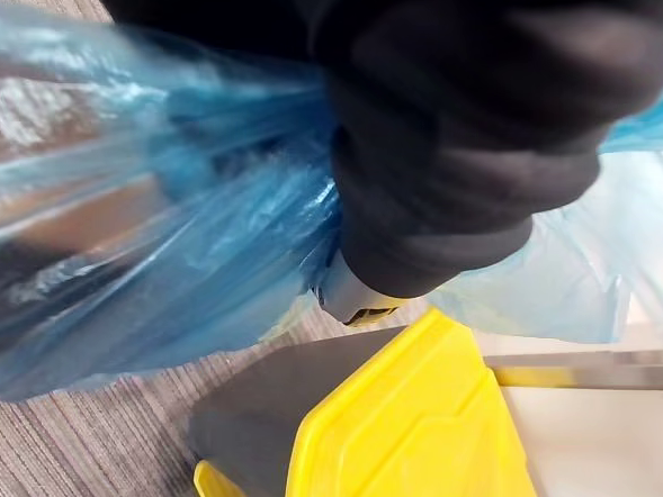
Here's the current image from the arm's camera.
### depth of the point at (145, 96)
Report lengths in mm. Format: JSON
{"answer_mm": 92}

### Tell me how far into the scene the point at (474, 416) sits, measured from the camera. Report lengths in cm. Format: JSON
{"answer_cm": 37.7}

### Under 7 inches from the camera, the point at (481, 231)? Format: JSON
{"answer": true}

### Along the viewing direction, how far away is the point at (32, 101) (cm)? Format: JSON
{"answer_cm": 8.4}

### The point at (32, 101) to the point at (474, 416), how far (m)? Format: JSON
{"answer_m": 0.440}

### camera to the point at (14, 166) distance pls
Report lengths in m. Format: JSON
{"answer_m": 0.084}

